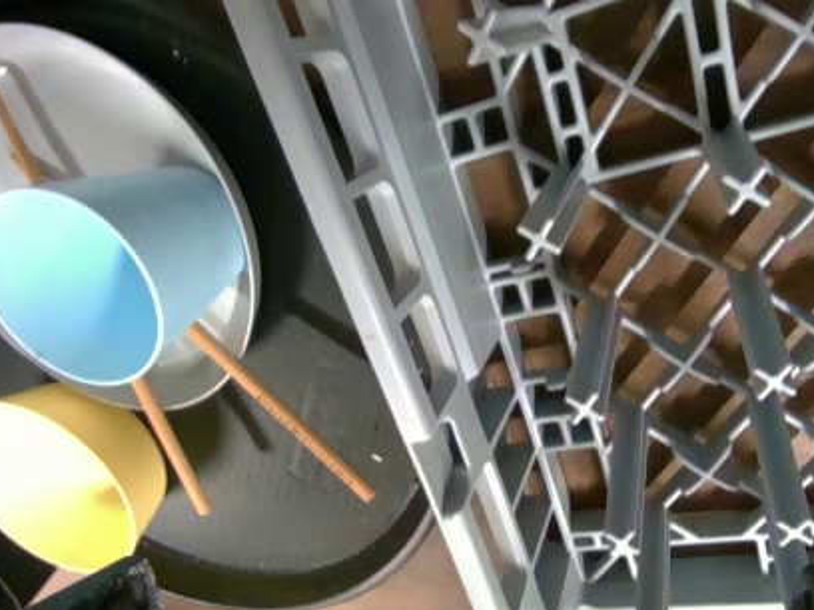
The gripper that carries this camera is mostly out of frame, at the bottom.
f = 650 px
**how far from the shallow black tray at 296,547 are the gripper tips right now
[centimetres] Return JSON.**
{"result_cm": 33.4}

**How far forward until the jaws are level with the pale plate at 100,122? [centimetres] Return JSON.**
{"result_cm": 23.9}

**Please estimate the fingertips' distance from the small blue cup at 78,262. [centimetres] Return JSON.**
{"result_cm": 24.8}

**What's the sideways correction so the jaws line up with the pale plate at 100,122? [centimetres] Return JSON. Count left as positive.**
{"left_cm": 16.8}

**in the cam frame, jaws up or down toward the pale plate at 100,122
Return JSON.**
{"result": "up"}

